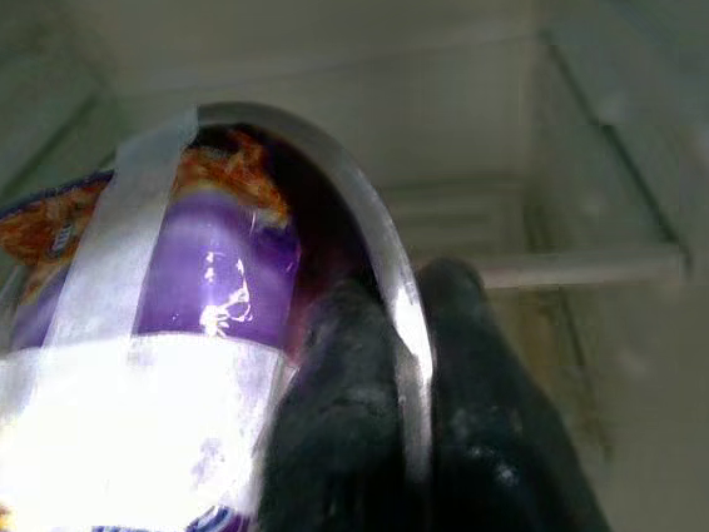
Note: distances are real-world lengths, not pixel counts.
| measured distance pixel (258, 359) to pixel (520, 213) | 408 millimeters |
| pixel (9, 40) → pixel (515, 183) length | 399 millimeters |
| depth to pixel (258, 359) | 103 millimeters |
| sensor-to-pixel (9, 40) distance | 327 millimeters |
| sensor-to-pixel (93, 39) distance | 394 millimeters |
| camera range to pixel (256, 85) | 418 millimeters |
